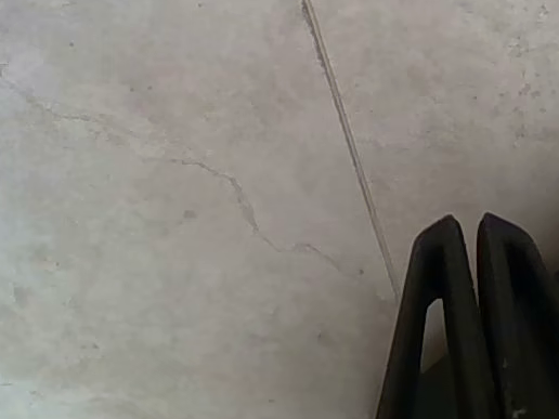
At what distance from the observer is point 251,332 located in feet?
1.51

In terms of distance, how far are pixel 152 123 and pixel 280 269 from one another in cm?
11.3

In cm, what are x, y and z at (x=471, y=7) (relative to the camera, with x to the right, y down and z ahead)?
(10.2, -10.7, 37.1)

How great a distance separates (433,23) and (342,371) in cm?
23.6

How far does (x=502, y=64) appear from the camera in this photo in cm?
38.8

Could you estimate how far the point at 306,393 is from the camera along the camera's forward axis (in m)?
0.48

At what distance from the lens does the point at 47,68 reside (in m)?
0.38

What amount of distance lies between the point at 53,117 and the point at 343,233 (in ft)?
0.54

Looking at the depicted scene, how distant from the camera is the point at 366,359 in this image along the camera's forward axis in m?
0.47

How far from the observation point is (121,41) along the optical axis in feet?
1.22

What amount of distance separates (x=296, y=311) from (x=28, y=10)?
0.716 feet

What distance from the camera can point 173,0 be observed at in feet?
1.20

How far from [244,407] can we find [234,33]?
0.25m

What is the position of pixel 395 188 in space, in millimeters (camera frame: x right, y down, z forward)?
(69, -12, 416)

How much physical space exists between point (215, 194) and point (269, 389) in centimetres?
15.0

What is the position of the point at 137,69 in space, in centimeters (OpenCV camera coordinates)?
(-6.8, -6.9, 37.9)

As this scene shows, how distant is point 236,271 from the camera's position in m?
0.44

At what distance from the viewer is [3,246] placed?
419mm
